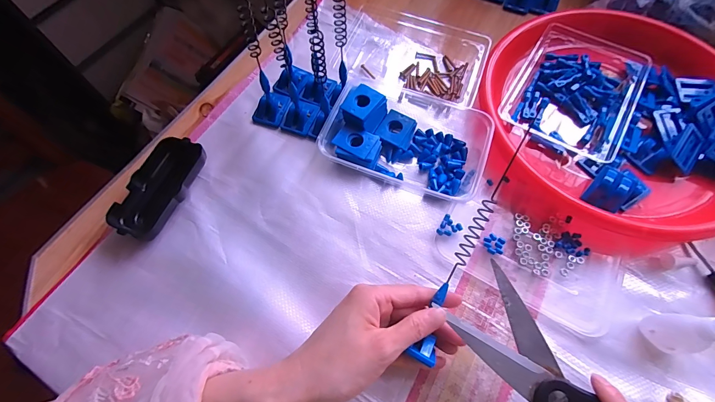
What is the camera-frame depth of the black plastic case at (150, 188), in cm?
35.1
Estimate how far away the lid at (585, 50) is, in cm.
40.0
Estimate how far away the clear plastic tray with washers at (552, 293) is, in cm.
33.5
